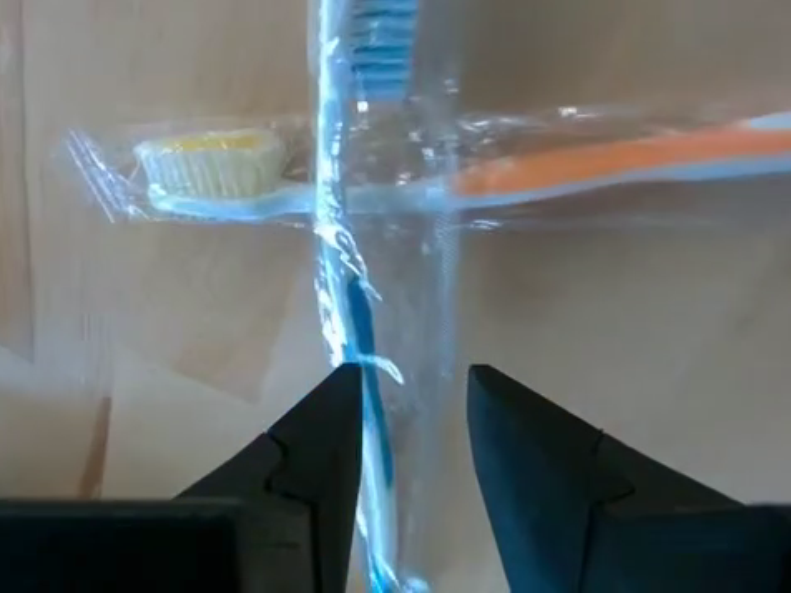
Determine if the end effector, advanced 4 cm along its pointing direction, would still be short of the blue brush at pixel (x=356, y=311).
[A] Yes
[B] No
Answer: B
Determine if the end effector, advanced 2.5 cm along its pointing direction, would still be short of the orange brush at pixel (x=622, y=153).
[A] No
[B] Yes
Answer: A
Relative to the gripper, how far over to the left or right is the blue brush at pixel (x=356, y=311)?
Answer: 1.1 cm left
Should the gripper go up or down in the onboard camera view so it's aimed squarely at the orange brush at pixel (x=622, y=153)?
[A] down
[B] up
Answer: B
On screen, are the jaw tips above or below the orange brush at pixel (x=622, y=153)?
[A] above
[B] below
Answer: B
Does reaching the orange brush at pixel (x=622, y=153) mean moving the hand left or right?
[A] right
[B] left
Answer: A
